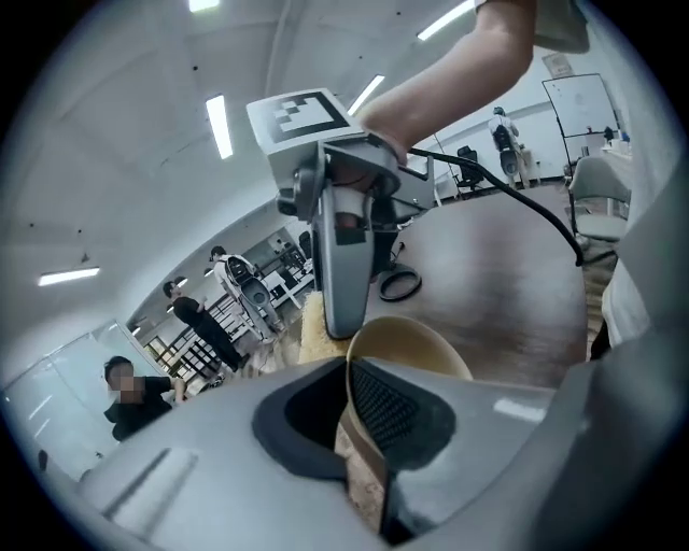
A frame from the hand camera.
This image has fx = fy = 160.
How far into the scene is the surface at (x=204, y=234), counting from the camera (m)?
Answer: Approximately 2.51 m
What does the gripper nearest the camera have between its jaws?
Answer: It is gripping the edge of a tan, rounded object that looks like a bowl or cup.
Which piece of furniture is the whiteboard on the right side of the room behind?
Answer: The whiteboard is behind a light-coloured chair.
Depth comparison between the spot at (x=313, y=337) and the surface at (x=208, y=219): which is farther?
Answer: The surface at (x=208, y=219)
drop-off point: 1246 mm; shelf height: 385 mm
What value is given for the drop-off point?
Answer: 1246 mm
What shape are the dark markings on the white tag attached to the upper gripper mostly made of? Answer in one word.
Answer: Squares
How far does the camera sit from the surface at (x=332, y=171) (m)?
Answer: Approximately 0.09 m
Which is at a greater distance from the camera, the surface at (x=231, y=358) or the surface at (x=196, y=295)?
Answer: The surface at (x=196, y=295)
